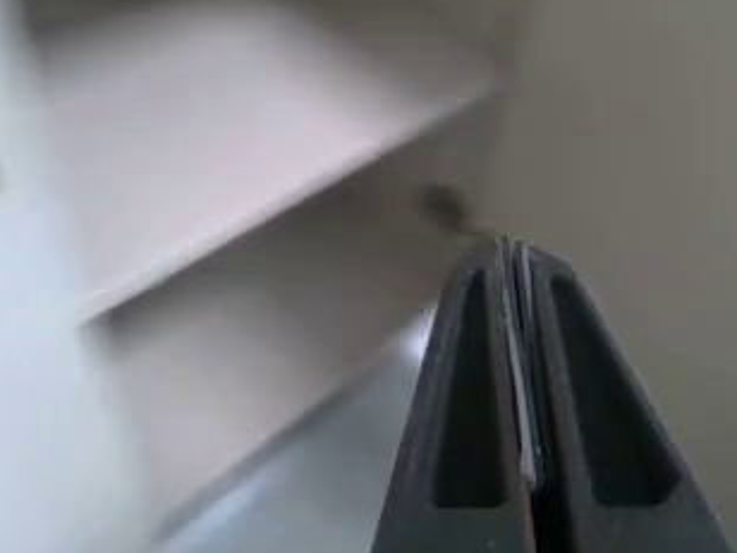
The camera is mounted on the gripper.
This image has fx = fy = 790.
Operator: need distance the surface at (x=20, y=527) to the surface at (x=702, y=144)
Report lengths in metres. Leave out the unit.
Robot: 0.506
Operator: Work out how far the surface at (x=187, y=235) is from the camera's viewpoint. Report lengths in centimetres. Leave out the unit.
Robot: 44.4
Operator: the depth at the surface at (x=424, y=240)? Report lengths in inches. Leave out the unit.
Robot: 30.6
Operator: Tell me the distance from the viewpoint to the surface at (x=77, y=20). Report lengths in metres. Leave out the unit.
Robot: 0.585
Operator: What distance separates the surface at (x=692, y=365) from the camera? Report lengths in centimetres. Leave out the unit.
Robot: 64.1
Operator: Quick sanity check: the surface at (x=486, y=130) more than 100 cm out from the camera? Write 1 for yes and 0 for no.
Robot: 0
